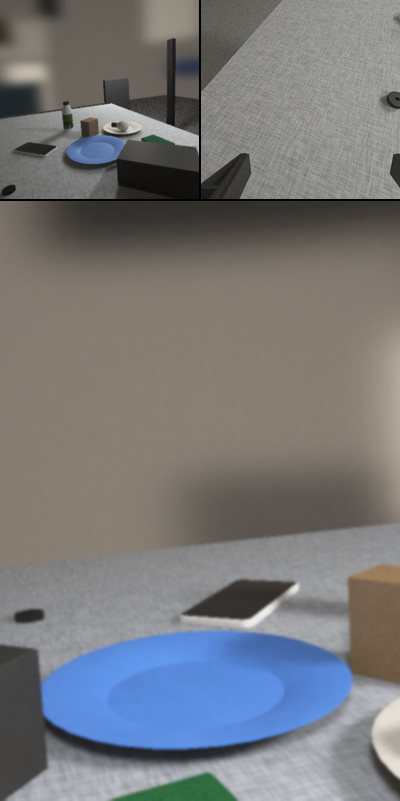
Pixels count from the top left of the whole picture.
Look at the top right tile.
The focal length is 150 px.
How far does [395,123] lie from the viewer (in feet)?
0.74

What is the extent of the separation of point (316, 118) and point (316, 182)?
0.280 ft

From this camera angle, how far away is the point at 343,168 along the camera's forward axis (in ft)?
0.65

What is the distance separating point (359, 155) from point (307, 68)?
16.7cm

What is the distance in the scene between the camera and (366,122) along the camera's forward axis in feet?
0.74

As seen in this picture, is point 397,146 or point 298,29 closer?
point 397,146

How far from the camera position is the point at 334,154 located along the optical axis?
206 millimetres

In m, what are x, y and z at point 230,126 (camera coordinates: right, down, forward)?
(-0.103, 0.039, 0.227)

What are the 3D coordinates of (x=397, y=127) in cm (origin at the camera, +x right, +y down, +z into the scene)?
(14.7, 4.3, 22.2)

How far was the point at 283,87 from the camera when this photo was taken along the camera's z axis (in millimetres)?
257

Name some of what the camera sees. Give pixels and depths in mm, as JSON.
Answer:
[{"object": "gear", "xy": [399, 99], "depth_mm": 237}]

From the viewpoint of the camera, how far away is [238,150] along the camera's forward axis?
0.21m

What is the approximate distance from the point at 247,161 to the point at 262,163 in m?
0.12

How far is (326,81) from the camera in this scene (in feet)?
0.86

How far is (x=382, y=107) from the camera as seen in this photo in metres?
0.24

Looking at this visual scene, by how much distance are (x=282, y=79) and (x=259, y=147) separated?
118 mm
